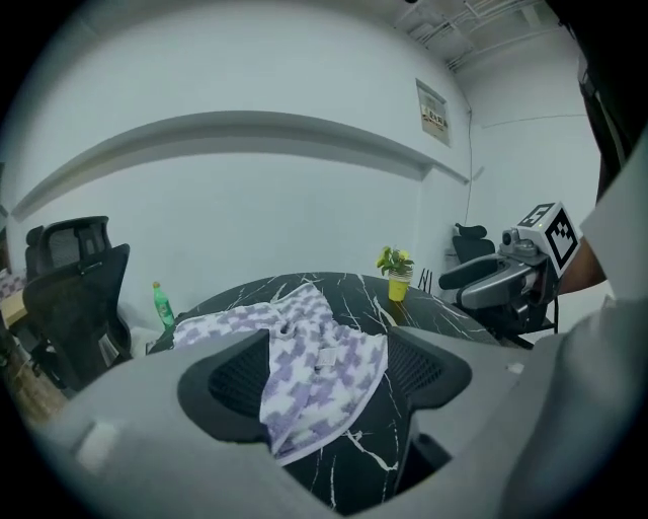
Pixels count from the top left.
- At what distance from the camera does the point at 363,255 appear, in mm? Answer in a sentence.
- The point at 363,255 appears at a camera distance of 1082 mm.
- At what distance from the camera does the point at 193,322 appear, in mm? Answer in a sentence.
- The point at 193,322 appears at a camera distance of 258 mm.
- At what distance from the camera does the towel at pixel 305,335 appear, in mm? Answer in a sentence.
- The towel at pixel 305,335 appears at a camera distance of 248 mm.
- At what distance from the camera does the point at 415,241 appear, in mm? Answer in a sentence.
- The point at 415,241 appears at a camera distance of 1239 mm.
